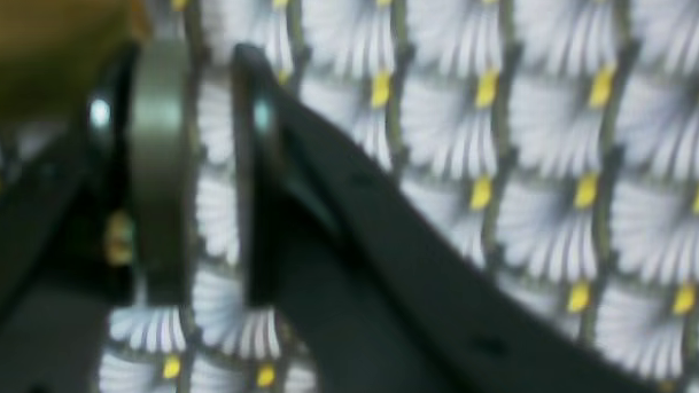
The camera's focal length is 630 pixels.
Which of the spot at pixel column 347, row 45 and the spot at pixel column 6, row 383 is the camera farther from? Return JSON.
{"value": "spot at pixel column 347, row 45"}
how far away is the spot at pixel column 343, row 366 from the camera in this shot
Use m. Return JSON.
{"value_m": 0.084}
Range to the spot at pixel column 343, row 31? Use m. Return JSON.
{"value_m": 0.167}
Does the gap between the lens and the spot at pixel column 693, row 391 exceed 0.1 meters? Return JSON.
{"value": true}
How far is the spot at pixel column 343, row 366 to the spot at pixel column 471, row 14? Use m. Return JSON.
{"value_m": 0.115}
